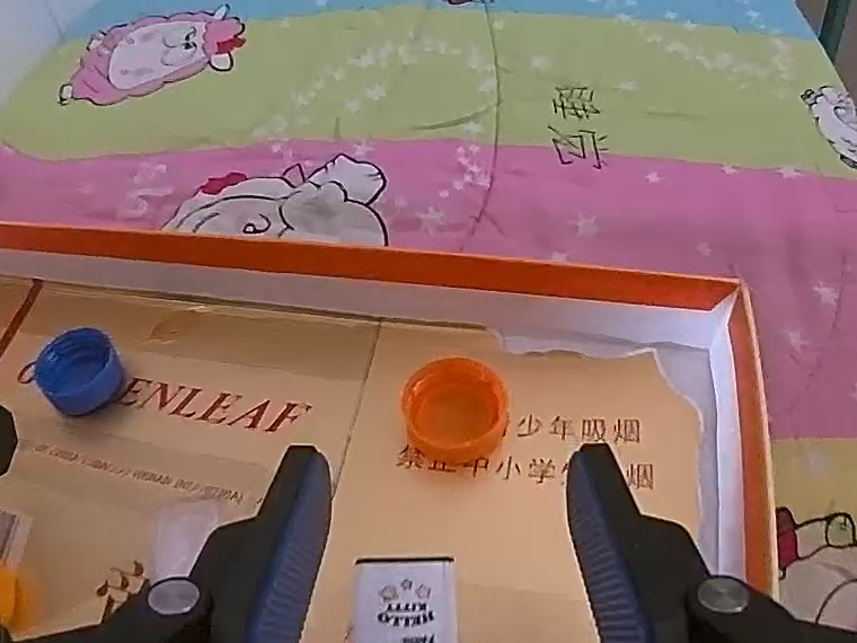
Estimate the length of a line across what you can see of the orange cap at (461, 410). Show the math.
Real size ≈ 3.1 cm
Edge pixels: (402, 410), (507, 410)
Apparent size = 507 − 402 = 105 px
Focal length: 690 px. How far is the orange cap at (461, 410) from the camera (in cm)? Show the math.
Distance from the camera = focal length × real size / apparent size = 690 × 3.1 / 105 = 20.4 cm
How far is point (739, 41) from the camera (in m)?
0.353
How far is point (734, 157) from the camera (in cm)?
28.5
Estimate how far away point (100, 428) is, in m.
0.204
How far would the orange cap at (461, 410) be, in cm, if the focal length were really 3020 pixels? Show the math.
Distance from the camera = focal length × real size / apparent size = 3020 × 3.1 / 105 = 89.2 cm
